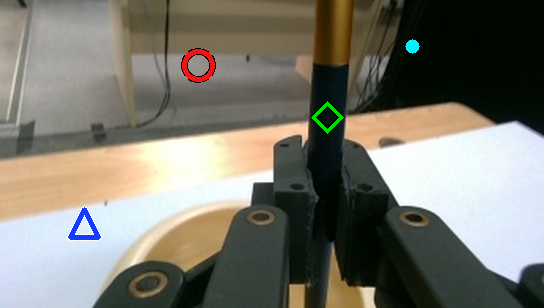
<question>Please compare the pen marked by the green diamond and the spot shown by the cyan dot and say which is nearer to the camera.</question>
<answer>the pen marked by the green diamond</answer>
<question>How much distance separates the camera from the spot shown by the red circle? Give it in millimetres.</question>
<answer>2279mm</answer>
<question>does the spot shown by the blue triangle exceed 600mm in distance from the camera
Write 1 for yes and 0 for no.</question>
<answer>0</answer>
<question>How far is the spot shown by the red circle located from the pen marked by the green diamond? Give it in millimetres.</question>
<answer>2320mm</answer>
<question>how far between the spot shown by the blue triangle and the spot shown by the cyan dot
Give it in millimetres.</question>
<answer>1416mm</answer>
